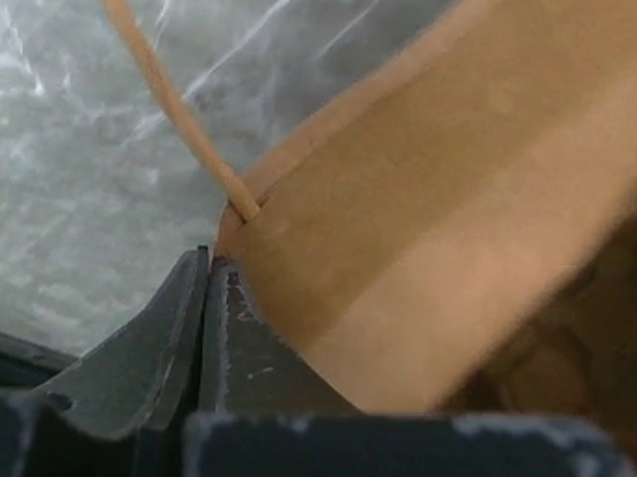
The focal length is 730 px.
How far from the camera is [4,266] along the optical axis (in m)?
0.33

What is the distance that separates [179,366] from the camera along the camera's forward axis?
0.09 metres

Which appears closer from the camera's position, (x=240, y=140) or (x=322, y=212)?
(x=322, y=212)

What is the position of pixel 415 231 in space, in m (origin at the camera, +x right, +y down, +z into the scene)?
(0.020, -0.002, 0.160)

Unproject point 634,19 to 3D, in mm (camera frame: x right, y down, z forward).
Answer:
(68, -48, 161)

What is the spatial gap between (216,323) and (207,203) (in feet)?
0.81

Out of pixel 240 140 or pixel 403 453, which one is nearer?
pixel 403 453

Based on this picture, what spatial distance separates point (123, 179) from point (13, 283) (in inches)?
2.84

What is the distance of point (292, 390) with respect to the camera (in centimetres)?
8.1

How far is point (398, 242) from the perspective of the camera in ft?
0.53

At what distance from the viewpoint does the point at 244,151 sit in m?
0.34

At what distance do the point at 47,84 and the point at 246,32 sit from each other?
0.09 metres

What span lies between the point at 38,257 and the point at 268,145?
0.12 m

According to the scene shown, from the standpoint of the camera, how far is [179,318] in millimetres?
104

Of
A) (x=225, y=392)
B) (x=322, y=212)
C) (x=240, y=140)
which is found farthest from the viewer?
(x=240, y=140)

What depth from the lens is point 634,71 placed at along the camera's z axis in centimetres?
16.5

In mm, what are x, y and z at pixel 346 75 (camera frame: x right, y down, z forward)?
(13, -76, 337)

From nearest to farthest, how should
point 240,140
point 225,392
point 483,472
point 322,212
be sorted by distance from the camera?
point 483,472, point 225,392, point 322,212, point 240,140

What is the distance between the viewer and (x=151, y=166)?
326 mm

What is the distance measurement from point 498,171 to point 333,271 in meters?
0.04

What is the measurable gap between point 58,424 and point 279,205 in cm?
12.0

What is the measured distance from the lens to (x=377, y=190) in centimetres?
15.9

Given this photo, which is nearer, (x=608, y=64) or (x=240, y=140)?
(x=608, y=64)
